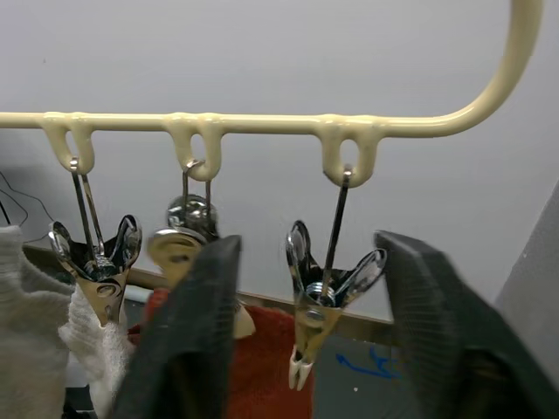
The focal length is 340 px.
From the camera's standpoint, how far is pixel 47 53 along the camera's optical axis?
2.538 ft

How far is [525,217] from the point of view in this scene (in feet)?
2.342

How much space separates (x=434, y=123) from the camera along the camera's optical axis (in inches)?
4.92

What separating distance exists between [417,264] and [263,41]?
663 millimetres

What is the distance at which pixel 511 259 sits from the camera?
30.84 inches

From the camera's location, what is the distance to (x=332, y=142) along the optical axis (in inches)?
4.36

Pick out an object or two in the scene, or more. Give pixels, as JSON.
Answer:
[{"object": "empty metal clip", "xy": [320, 305]}]

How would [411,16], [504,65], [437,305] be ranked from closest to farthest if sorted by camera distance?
[437,305] < [504,65] < [411,16]

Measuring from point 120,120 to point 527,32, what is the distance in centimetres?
15.1

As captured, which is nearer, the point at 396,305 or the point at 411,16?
the point at 396,305

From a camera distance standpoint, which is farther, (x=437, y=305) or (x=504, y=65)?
(x=504, y=65)

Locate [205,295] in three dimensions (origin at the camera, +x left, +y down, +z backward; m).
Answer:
(0.015, 0.018, -0.070)

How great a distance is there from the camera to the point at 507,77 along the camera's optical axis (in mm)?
91

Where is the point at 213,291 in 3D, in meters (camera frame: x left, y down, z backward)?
(0.014, 0.018, -0.071)

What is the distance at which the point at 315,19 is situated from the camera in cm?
60.4

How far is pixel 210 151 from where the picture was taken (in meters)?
0.146

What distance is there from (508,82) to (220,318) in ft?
0.317

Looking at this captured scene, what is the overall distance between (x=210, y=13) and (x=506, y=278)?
87.9 centimetres
